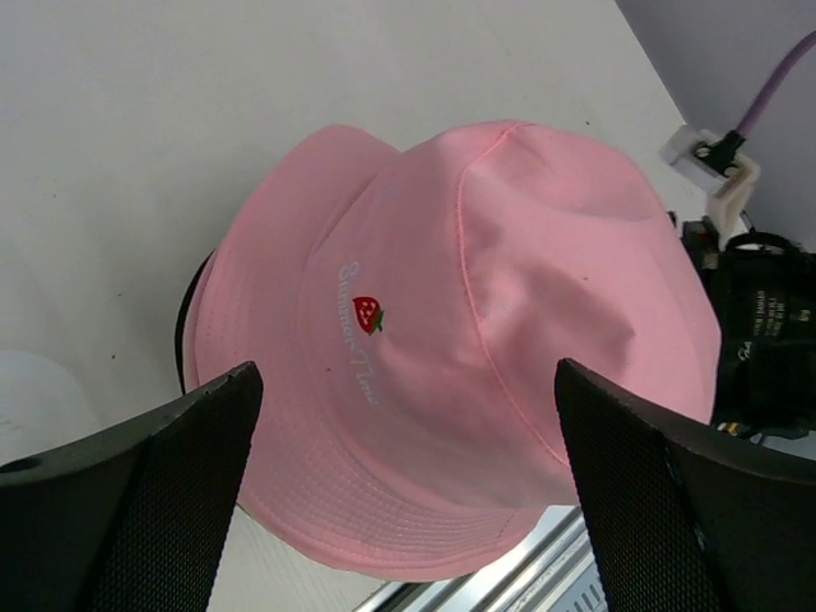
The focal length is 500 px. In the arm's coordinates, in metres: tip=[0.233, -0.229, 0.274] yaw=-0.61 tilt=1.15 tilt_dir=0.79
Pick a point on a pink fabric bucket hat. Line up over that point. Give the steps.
Pink fabric bucket hat: at (406, 293)
Where the gripper would land: (292, 404)
Error right in the picture ≈ 0.008 m
Error up in the picture ≈ 0.029 m
Picture right, in the arm's axes = (cos(yaw), sin(yaw)) = (cos(-0.61), sin(-0.61)) = (0.820, -0.573)
Picture up, in the arm's axes = (-sin(yaw), cos(yaw)) = (0.573, 0.820)
Move = error right × picture right + error up × picture up = 0.008 × (0.820, -0.573) + 0.029 × (0.573, 0.820) = (0.023, 0.019) m
Target = tip + move = (0.233, -0.229) + (0.023, 0.019) = (0.256, -0.210) m
Length of the move = √(0.023² + 0.019²) = 0.030 m
Lined up to begin with (within 0.02 m)? 0.030 ≥ 0.02, so no
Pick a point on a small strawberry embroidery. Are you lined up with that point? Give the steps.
Small strawberry embroidery: at (366, 306)
Where the gripper would land: (292, 404)
Error right in the picture ≈ -0.001 m
Error up in the picture ≈ 0.027 m
Picture right, in the arm's axes = (cos(yaw), sin(yaw)) = (cos(-0.61), sin(-0.61)) = (0.820, -0.573)
Picture up, in the arm's axes = (-sin(yaw), cos(yaw)) = (0.573, 0.820)
Move = error right × picture right + error up × picture up = -0.001 × (0.820, -0.573) + 0.027 × (0.573, 0.820) = (0.015, 0.023) m
Target = tip + move = (0.233, -0.229) + (0.015, 0.023) = (0.248, -0.206) m
Length of the move = √(0.015² + 0.023²) = 0.027 m
Lined up (within 0.02 m)? 0.027 ≥ 0.02, so no
